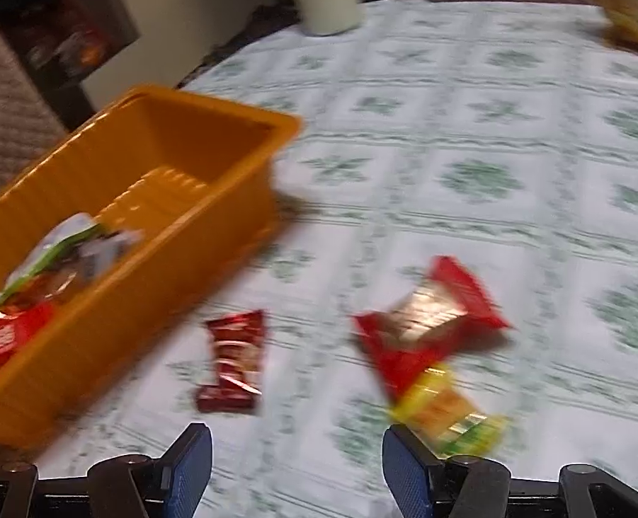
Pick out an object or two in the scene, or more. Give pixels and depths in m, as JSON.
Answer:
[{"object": "bigger red packet", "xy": [428, 315], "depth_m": 0.218}, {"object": "dark red packet", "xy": [232, 363], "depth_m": 0.247}, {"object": "worktop", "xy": [582, 158], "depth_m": 0.304}]

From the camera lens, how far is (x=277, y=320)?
0.277 m

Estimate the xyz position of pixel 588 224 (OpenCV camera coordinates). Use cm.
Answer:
(14.8, -2.1, 26.4)

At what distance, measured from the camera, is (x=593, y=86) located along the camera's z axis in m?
0.360

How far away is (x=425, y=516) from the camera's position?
0.091 m

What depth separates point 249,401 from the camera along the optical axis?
9.43 inches

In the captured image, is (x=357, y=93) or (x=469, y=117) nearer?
(x=469, y=117)

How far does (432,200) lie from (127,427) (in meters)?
0.214

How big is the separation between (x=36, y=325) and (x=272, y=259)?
0.157m

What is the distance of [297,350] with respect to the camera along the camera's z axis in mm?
259

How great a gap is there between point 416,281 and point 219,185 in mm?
112

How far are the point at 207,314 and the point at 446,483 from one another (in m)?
0.219

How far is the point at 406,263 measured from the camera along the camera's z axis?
0.918 feet

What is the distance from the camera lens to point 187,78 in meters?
2.376

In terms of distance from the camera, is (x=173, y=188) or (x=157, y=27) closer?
(x=173, y=188)

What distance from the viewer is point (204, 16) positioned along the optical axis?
7.995ft

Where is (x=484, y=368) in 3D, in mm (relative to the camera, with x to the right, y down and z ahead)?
(74, 47, 223)

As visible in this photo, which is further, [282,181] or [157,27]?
[157,27]
